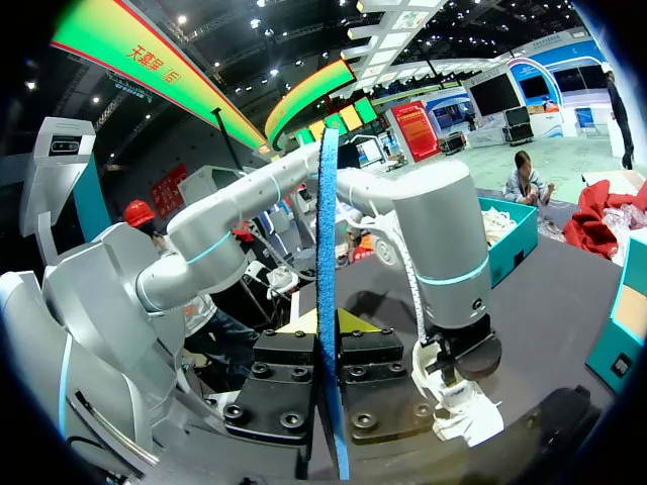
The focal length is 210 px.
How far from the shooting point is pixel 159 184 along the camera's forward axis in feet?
19.238

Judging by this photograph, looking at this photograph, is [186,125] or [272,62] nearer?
[272,62]

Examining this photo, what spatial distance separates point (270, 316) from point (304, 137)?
23.783 feet

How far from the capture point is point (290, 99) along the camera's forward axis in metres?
6.691

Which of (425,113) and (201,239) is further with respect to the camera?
(425,113)

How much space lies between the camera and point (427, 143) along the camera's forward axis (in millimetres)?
7091

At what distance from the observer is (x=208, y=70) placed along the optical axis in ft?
13.767

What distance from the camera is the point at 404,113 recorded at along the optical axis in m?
6.886

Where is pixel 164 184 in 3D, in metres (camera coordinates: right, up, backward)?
(-5.787, 1.747, -5.926)

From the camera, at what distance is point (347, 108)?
292.84 inches

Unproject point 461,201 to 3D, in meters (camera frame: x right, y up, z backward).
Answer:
(0.126, 0.030, -0.170)

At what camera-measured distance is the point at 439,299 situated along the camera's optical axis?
20.7 centimetres

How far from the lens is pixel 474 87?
4932 mm

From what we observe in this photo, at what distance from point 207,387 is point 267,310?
131.2 centimetres

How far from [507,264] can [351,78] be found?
325.82 inches

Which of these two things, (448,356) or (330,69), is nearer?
(448,356)

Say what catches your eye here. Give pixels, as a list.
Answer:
- insole [328,222]
- shoe [470,420]

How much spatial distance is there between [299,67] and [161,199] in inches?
269.13
